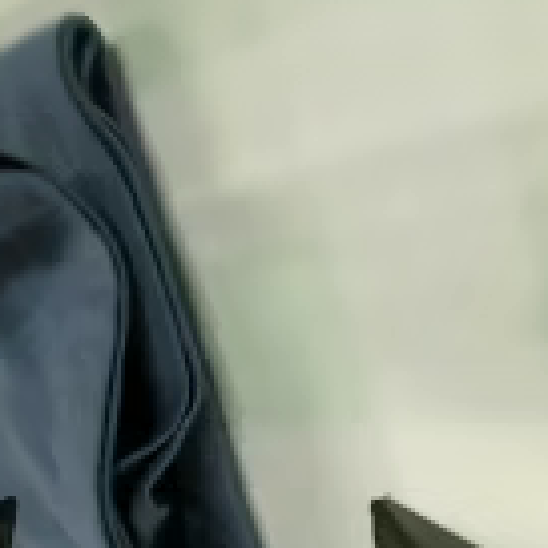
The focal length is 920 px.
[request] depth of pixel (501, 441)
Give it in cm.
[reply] Somewhere near 18.9 cm.
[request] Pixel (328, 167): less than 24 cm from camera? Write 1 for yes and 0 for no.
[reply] 1
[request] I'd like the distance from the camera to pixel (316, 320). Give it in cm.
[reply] The camera is 20.6 cm from pixel (316, 320).
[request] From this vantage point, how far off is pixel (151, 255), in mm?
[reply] Estimated at 219 mm.
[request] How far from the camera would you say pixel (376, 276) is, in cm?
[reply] It's roughly 19.2 cm from the lens.
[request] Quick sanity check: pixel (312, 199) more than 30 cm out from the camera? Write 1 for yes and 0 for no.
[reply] 0
